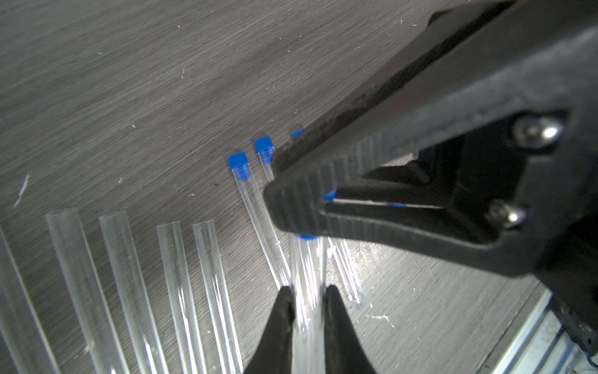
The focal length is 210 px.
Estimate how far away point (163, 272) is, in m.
0.165
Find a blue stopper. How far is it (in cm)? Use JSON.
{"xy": [237, 160], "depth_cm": 18.5}
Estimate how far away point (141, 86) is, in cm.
17.7
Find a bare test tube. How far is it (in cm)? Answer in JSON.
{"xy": [113, 222], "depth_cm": 16.0}
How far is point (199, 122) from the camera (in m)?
0.184
